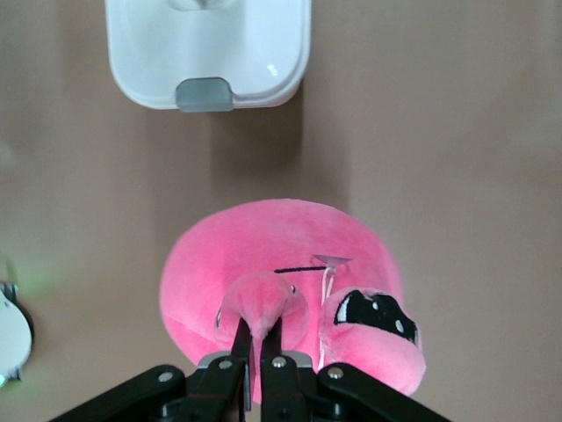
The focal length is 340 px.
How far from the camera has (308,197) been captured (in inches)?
21.14

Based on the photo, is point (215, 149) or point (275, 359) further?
point (215, 149)

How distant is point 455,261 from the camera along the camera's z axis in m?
0.52

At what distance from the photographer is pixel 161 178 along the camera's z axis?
0.57 m

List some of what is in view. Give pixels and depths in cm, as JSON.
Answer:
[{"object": "toy", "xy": [263, 246], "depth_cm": 18.9}]

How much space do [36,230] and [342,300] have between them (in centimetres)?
64.7

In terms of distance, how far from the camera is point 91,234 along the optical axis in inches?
23.26

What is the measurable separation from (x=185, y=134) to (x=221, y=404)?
20.37 inches

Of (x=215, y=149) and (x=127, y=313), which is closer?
(x=215, y=149)

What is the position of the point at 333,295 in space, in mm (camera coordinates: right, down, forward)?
(25, 41, 167)

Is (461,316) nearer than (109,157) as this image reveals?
Yes

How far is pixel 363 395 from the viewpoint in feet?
0.32

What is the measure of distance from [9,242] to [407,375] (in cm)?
72.7

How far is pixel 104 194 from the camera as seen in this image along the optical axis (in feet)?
1.90

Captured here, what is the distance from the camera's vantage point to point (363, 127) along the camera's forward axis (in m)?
0.52

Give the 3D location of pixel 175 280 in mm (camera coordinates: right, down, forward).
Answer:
(-61, 38, 191)

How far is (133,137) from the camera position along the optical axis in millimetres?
566

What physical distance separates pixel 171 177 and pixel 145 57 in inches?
8.29
